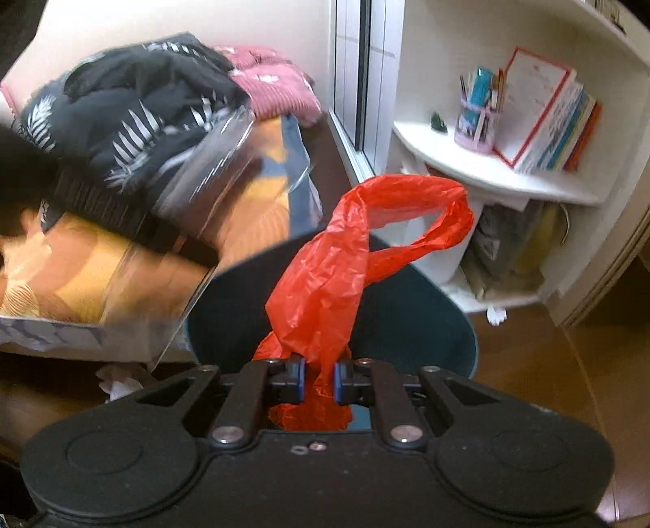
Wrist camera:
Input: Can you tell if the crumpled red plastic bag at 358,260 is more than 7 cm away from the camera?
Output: Yes.
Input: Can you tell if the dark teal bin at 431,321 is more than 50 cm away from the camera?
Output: No.
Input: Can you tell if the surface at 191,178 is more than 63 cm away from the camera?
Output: No.
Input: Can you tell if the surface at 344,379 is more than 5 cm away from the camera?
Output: Yes.
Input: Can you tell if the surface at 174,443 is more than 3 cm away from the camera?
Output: Yes.
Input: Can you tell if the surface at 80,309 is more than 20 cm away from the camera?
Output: Yes.
